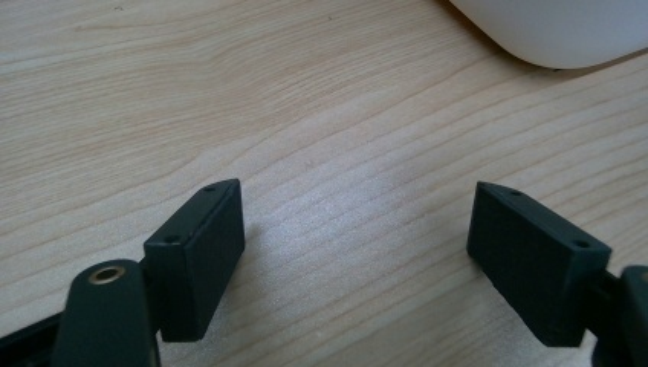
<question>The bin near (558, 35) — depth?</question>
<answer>About 12.2 centimeters from the camera.</answer>
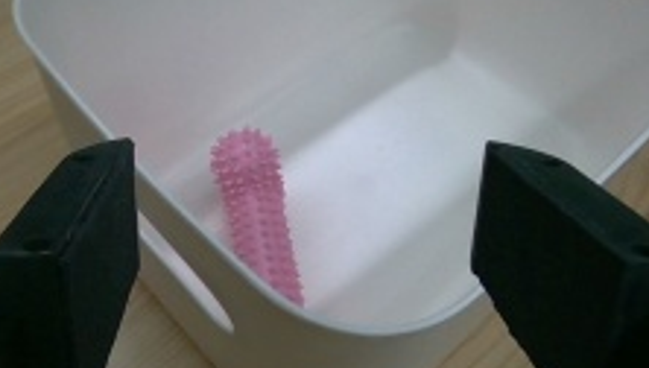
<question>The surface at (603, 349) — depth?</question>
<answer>About 7.6 centimeters from the camera.</answer>
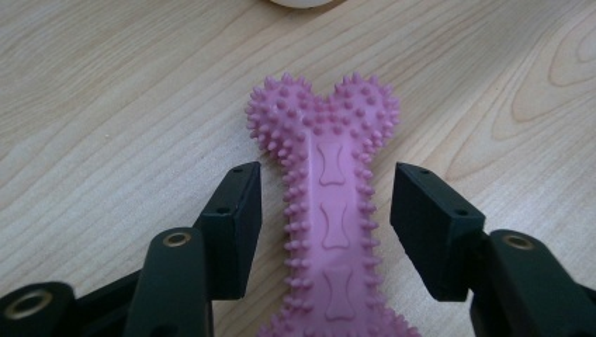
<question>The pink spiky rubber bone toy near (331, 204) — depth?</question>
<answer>About 8.3 centimeters from the camera.</answer>
